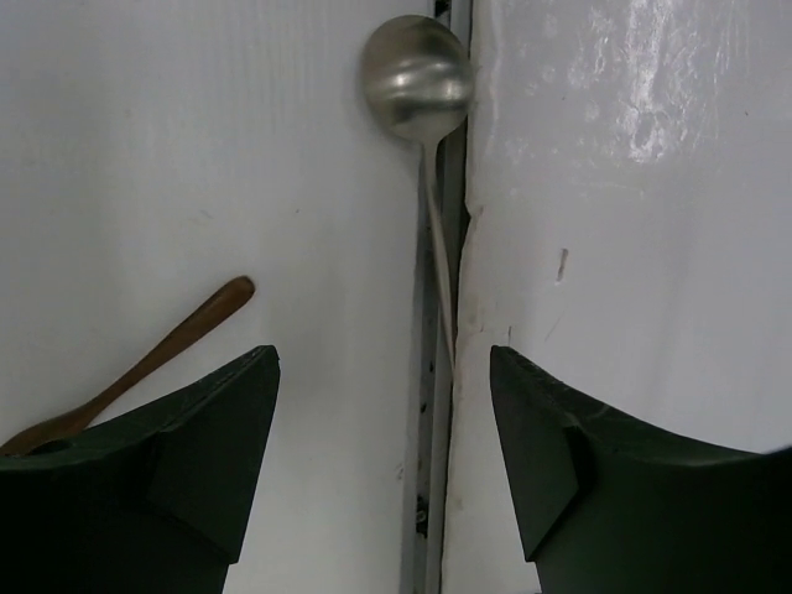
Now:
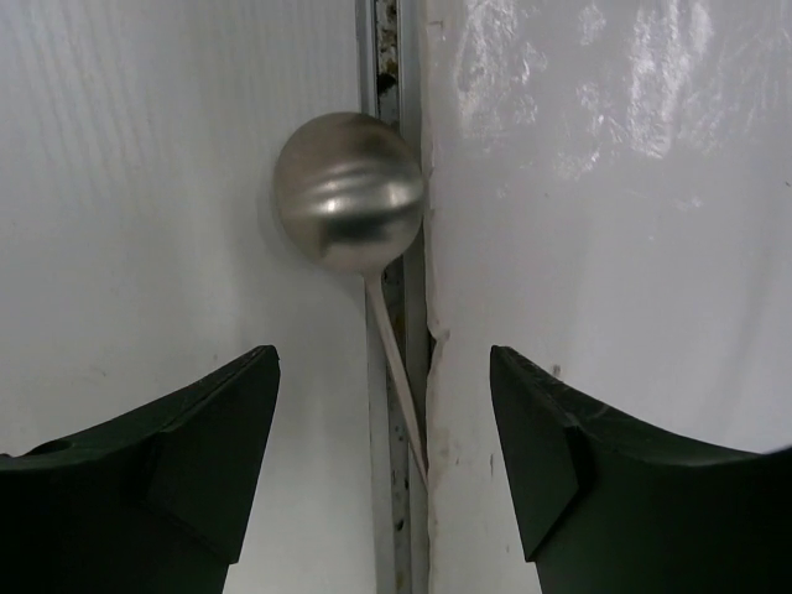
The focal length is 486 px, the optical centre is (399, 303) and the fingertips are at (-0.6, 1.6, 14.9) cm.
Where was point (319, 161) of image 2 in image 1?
[396, 52]
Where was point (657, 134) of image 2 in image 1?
[648, 58]
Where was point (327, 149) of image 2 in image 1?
[402, 44]
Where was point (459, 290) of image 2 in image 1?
[492, 173]
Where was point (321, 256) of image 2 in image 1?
[392, 125]
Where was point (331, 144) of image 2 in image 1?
[405, 40]
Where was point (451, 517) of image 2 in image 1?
[472, 386]
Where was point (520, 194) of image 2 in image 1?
[543, 94]
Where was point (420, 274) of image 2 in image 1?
[460, 161]
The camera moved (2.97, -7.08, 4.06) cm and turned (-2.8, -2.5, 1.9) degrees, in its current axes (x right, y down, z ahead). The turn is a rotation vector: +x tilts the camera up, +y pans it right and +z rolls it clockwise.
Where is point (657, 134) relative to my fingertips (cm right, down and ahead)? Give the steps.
Same point in image 1: (648, 58)
Lens distortion: small
Without the rotation = (648, 58) rotated by (2.8, 2.5, -1.9) degrees = (674, 12)
Disparity in y = 12 - 134 = -122 px
Pixels from centre = 12 - 303 = -291 px
Depth = (focal length * move down - pixels from centre * move ahead) / disparity = (486 * (-7.08) - (-291) * 4.06) / (-122) = (-3440.88 - (-1181.46)) / (-122) = -2259.42 / (-122) = 18.5 cm
Right of the camera ~ 10.0 cm
Down from the camera ~ -6.5 cm
Offset = (right, down, depth) - fingertips = (10.0, -6.5, 18.5) - (-0.6, 1.6, 14.9) = (10.6, -8.1, 3.6) cm
Between the fingers? no
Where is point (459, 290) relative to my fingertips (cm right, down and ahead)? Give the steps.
Same point in image 1: (492, 173)
Lens distortion: small
Without the rotation = (492, 173) rotated by (2.8, 2.5, -1.9) degrees = (511, 142)
Disparity in y = 142 - 290 = -148 px
Pixels from centre = 142 - 303 = -161 px
Depth = (focal length * move down - pixels from centre * move ahead) / disparity = (486 * (-7.08) - (-161) * 4.06) / (-148) = (-3440.88 - (-653.66)) / (-148) = -2787.22 / (-148) = 18.8 cm
Right of the camera = (x - centre x) * depth / focal length = (459 - 399) * 18.8 / 486 = 2.3 cm
Down from the camera = (y - centre y) * depth / focal length = (290 - 303) * 18.8 / 486 = -0.5 cm
Offset = (right, down, depth) - fingertips = (2.3, -0.5, 18.8) - (-0.6, 1.6, 14.9) = (2.9, -2.1, 3.9) cm
Between the fingers? no
